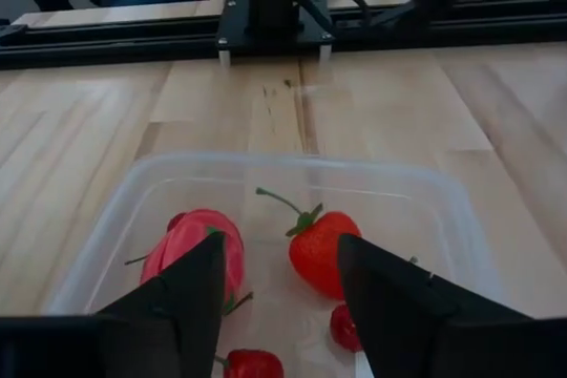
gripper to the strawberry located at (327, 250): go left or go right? right
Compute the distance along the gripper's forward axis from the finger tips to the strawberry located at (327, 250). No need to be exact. about 2 in
